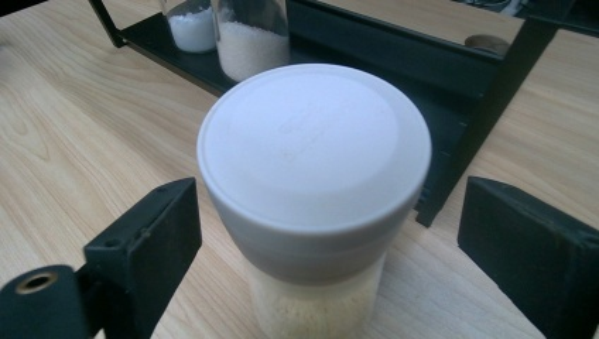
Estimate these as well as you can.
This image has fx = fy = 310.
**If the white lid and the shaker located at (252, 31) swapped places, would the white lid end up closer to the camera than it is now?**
No

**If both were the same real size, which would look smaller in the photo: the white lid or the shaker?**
The shaker

